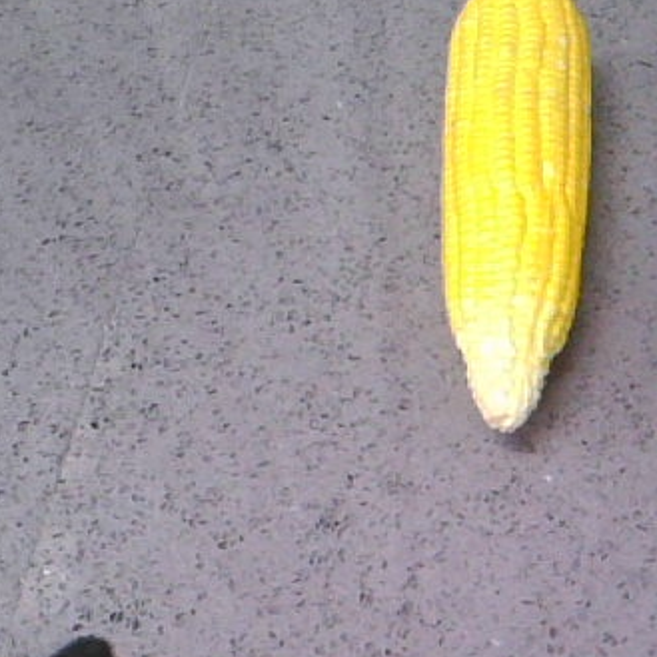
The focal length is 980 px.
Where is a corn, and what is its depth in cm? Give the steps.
Pixel: (518, 96)
Endpoints: (444, 203), (586, 203)
Size in pixels = 586 - 444 = 142 px
Real size: about 4.5 cm
Distance from the camera = focal length * real size / size in pixels = 980 * 4.5 / 142 = 31.1 cm
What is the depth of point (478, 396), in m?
0.286
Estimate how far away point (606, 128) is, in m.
0.381
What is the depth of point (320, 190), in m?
0.366
